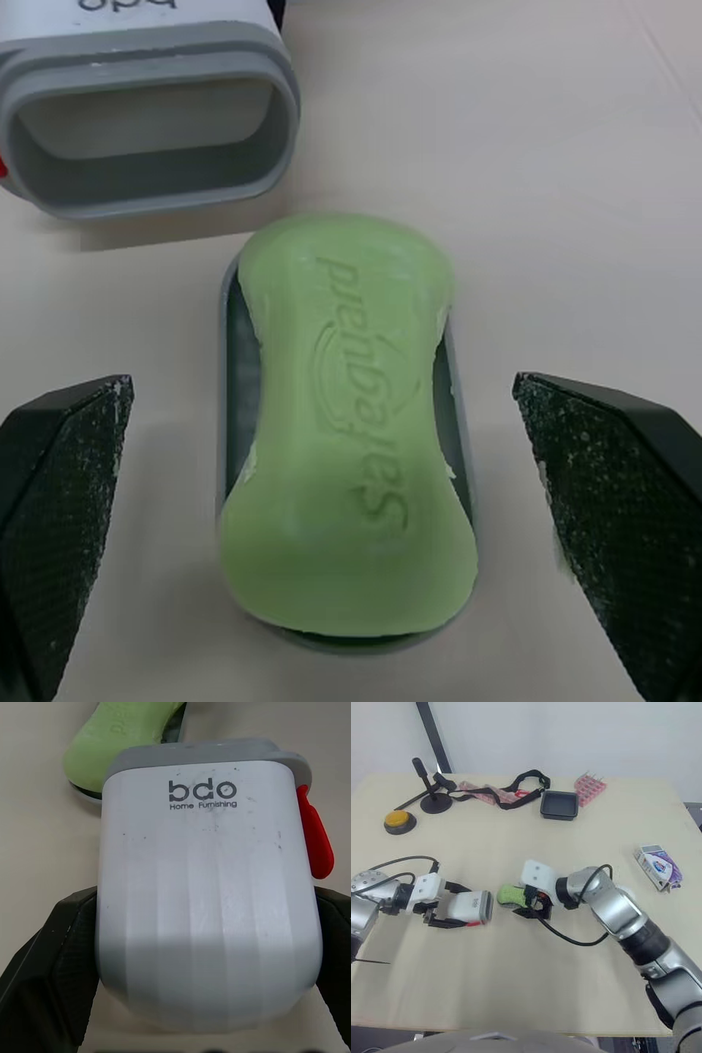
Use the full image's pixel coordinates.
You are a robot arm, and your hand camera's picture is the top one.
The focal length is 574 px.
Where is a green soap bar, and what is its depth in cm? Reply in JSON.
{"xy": [348, 462], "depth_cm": 9.8}
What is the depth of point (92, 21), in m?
0.110
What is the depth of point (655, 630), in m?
0.065
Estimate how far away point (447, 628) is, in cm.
10.5
